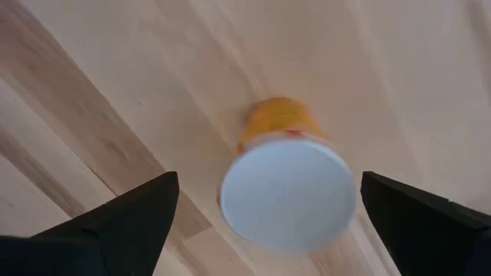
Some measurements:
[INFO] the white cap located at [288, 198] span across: 46 millimeters.
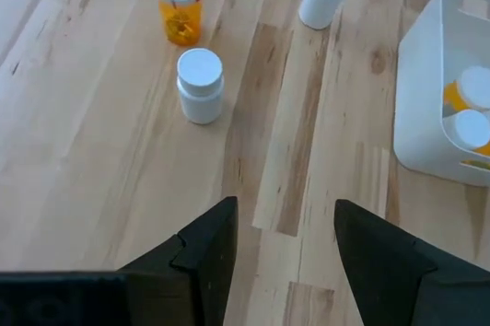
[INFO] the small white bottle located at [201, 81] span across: 38 millimeters.
